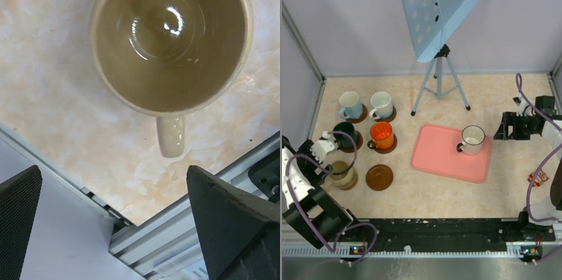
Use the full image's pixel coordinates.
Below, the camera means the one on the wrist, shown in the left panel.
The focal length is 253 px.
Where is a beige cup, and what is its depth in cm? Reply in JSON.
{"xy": [172, 52], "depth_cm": 21.1}
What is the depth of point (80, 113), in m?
0.265
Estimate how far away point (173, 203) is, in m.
0.309
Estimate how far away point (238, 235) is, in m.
0.089
